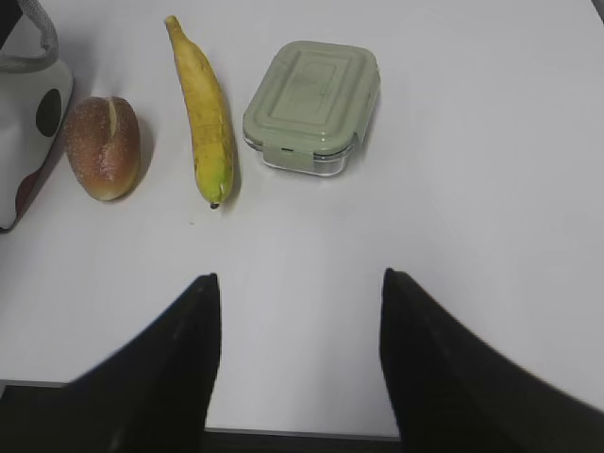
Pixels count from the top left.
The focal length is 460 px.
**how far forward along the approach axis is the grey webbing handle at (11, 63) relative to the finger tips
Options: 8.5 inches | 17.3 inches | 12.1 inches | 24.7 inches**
12.1 inches

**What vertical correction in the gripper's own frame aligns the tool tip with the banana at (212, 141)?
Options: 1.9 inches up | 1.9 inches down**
1.9 inches down

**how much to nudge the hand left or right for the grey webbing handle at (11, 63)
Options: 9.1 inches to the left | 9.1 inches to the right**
9.1 inches to the left

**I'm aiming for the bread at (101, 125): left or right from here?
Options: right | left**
left

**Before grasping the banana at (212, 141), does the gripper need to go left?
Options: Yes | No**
Yes

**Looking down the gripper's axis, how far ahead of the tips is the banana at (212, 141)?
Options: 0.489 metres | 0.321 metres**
0.321 metres

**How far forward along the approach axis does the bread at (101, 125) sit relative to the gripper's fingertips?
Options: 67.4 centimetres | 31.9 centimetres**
31.9 centimetres

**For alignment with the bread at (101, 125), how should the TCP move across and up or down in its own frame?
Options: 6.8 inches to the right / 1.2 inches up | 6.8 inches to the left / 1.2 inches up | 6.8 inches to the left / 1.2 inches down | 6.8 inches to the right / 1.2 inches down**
6.8 inches to the left / 1.2 inches down

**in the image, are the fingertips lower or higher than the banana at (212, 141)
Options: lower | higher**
lower

